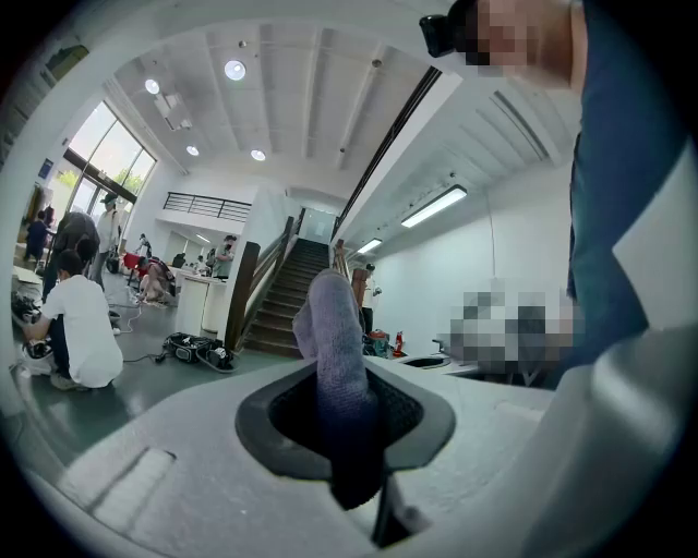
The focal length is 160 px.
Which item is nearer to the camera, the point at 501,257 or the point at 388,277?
the point at 501,257

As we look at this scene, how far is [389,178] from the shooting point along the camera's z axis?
1.81 meters

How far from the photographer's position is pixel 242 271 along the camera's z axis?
66.54 inches

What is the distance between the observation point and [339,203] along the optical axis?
6.54m

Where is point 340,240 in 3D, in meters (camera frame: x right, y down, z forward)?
(-0.171, -0.943, 4.283)

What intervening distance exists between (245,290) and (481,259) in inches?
111.40

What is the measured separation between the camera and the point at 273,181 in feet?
18.12

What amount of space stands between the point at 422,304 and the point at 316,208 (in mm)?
6319

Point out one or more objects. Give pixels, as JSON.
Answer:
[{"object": "cloth", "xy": [334, 360]}]

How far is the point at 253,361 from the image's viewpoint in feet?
4.97

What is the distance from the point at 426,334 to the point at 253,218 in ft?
9.40

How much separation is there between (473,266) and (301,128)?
6.38m

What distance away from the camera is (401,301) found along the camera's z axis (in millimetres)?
3145

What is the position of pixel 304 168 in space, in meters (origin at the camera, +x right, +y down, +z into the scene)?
(-1.693, -4.306, 5.806)

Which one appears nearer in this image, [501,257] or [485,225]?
[501,257]

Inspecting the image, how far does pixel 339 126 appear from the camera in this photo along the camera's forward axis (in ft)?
14.11

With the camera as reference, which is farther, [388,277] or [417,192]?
[388,277]

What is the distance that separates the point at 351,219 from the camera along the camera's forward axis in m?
3.28
